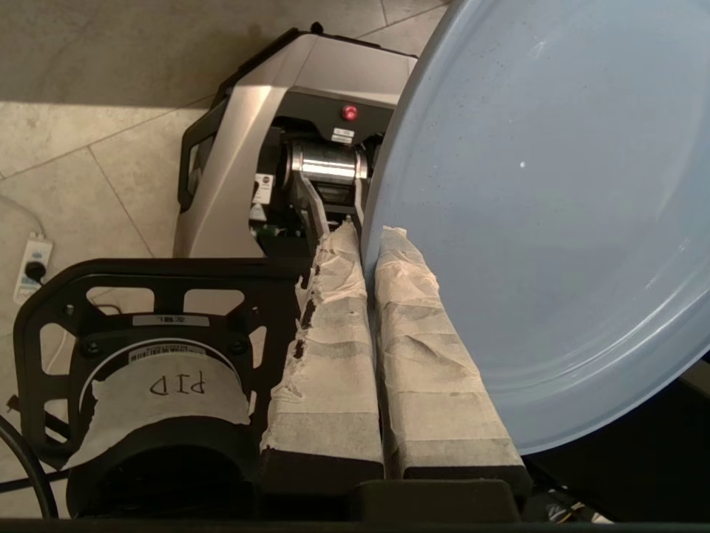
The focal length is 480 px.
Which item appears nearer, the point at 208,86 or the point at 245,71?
the point at 245,71

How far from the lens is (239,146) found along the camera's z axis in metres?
0.86

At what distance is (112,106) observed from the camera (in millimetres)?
973

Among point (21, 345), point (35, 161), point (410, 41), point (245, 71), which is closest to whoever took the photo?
point (21, 345)

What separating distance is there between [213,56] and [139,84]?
164mm

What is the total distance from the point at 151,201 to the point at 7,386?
624 mm

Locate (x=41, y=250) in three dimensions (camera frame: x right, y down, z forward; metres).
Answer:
(-0.700, -0.036, 1.027)

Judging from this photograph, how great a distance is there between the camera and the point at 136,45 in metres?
0.94

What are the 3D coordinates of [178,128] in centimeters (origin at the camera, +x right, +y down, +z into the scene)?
(-38.8, -30.3, 103.7)

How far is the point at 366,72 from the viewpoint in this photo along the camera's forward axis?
87.3 centimetres

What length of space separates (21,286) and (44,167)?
0.27 metres

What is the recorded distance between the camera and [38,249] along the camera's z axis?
1024mm

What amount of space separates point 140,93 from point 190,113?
0.347ft

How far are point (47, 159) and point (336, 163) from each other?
610mm

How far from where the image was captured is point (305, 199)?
2.991 feet

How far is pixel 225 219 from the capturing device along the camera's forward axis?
2.975ft

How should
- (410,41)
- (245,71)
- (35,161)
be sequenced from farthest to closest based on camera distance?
(410,41)
(35,161)
(245,71)

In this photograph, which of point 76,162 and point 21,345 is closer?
point 21,345

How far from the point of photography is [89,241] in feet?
3.54

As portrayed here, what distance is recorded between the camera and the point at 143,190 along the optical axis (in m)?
1.07

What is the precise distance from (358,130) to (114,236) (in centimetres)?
62.3

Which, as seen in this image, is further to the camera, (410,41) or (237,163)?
(410,41)

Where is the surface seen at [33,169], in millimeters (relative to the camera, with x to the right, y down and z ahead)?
(-679, -206, 972)
